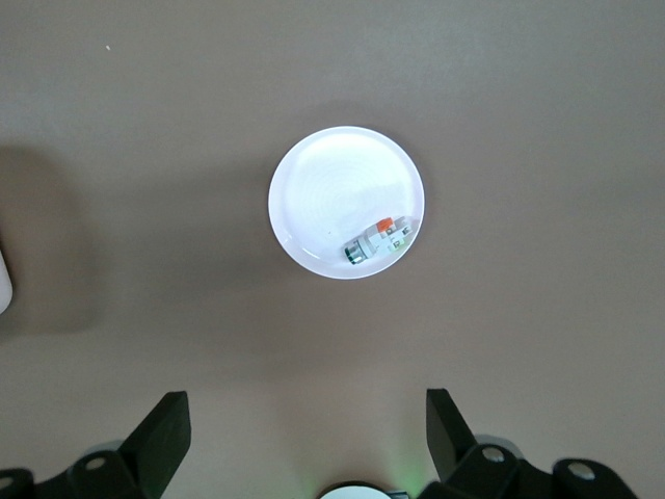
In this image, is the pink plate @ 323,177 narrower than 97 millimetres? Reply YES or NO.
NO.
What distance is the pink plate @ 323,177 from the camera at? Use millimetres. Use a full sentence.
The range from the camera to the pink plate @ 323,177 is 459 millimetres.
